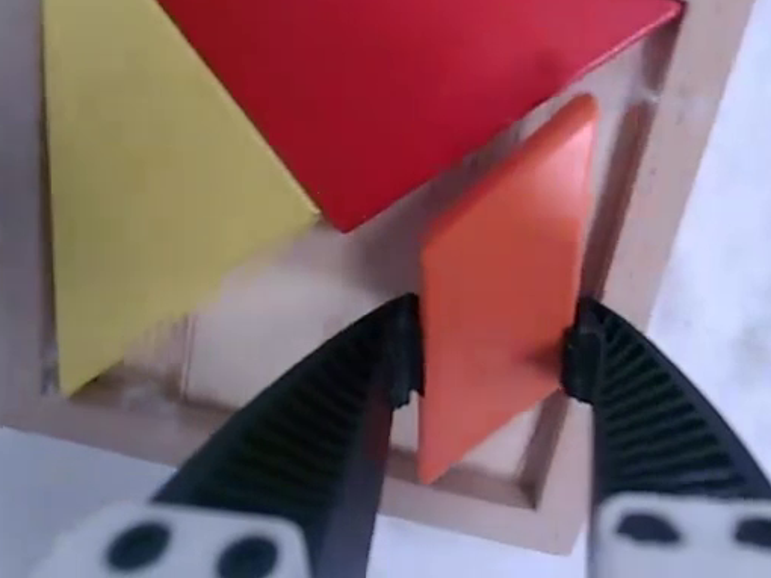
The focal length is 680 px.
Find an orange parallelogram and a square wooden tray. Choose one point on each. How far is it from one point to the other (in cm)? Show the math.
Orange parallelogram: at (499, 295), depth ≈ 11.9 cm
Square wooden tray: at (705, 96), depth ≈ 12.6 cm
Offset across the image ≈ 5.2 cm
Depth offset = 12.6 − 11.9 = 0.7 cm
Total distance = √(offset across the image² + depth offset²) = √(5.2² + 0.7²) = 5.2 cm
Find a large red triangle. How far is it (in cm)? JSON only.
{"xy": [372, 52], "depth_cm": 12.5}
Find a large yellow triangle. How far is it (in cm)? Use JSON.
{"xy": [129, 189], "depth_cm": 13.8}
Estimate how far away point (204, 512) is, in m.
0.080
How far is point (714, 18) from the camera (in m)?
0.121
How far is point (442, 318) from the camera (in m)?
0.121
